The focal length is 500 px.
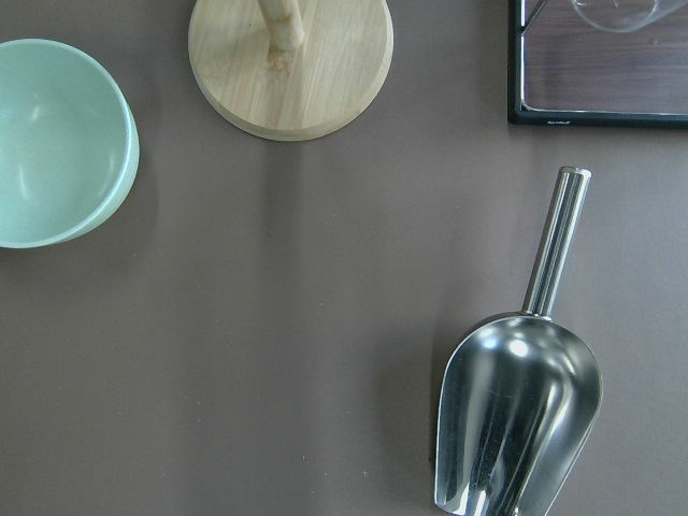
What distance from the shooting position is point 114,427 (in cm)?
35.0

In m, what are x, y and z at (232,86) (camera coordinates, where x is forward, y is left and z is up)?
(0.357, 0.081, 0.122)

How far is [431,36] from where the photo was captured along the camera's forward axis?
369 mm

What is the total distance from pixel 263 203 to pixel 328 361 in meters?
0.123

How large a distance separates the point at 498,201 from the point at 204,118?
223 millimetres

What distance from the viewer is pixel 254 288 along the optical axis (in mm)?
356

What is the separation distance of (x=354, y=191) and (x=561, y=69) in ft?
0.574

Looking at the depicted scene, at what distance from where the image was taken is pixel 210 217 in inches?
14.22

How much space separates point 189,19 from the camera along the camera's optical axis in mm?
374

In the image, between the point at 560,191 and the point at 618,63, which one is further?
the point at 618,63

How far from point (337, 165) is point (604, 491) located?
0.294 meters

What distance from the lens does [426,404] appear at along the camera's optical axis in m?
0.347

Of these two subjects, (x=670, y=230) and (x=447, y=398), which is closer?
(x=447, y=398)

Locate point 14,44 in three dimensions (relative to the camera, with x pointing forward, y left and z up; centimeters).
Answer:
(31.3, 21.0, 13.4)

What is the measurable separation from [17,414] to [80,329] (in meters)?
0.074

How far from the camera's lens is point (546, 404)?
0.320 meters

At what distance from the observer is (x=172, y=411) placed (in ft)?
1.147

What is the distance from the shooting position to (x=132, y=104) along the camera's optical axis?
369 millimetres

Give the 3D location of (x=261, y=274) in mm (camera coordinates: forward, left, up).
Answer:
(357, 60, -13)

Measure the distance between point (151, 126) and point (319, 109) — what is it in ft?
0.415

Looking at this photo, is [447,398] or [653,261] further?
[653,261]
